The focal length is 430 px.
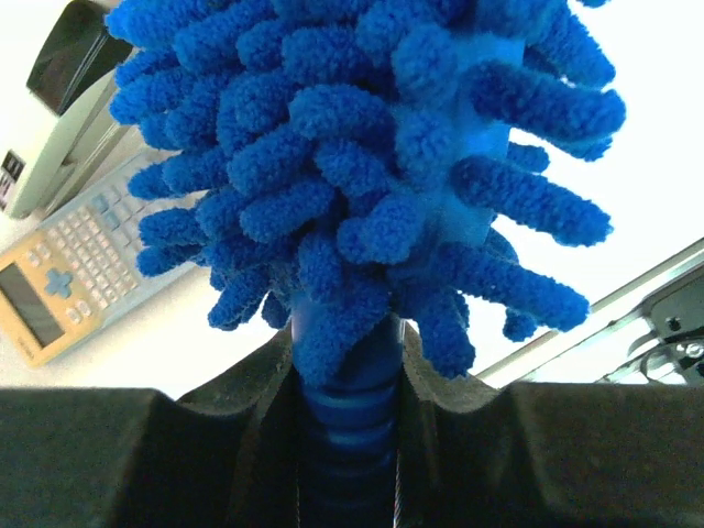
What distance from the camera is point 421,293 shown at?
0.074 metres

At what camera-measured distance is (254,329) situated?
0.298 metres

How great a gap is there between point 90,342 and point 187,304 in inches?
3.17

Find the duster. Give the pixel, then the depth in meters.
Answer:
(363, 165), 0.065 meters

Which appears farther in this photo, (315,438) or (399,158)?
(315,438)

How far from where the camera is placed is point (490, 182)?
0.065 m

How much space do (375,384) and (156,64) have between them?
2.89 inches

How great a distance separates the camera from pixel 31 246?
0.289m

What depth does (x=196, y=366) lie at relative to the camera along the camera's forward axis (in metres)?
0.306

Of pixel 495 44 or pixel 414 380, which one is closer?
pixel 495 44

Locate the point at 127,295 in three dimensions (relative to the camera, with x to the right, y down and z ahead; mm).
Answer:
(-151, 21, 287)

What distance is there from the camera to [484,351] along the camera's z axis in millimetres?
289

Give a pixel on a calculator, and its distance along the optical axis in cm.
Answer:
(66, 274), 28.7 cm

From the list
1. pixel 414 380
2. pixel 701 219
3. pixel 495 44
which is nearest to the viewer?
pixel 495 44

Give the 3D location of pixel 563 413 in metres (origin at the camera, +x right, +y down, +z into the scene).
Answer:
(0.017, 0.012, 0.034)

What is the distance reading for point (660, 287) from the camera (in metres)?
0.273

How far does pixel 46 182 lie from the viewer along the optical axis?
0.270 metres

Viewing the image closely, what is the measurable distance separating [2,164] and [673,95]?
15.96 inches

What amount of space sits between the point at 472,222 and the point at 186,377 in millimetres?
288
